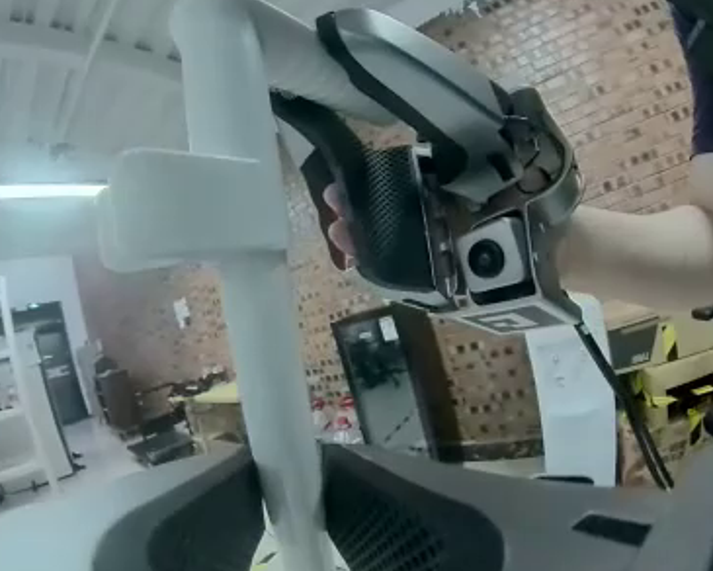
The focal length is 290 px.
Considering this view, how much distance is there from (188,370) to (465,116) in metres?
3.74

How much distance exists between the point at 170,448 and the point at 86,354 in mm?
4477

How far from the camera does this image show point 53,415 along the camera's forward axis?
2.03 meters

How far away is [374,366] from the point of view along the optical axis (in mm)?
1416

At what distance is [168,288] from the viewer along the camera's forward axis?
9.941 feet

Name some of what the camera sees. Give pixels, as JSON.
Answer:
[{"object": "pole", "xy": [278, 366]}]

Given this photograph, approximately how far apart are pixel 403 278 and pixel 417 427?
1.40m

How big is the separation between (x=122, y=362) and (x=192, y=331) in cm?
305.7

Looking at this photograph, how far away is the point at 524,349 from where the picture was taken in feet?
4.89

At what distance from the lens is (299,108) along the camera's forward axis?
0.12 m

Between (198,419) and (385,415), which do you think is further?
(198,419)

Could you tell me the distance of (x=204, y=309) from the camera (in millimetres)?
2733

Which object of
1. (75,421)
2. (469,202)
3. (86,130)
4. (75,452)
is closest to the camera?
(469,202)

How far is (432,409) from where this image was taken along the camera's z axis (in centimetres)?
139.9

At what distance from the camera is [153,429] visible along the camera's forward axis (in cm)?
226.7

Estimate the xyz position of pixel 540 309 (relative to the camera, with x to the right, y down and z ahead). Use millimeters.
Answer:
(88, 11, 136)

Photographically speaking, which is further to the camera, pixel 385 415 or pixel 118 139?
pixel 118 139

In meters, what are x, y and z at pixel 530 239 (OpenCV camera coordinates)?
(0.080, -0.021, 0.130)
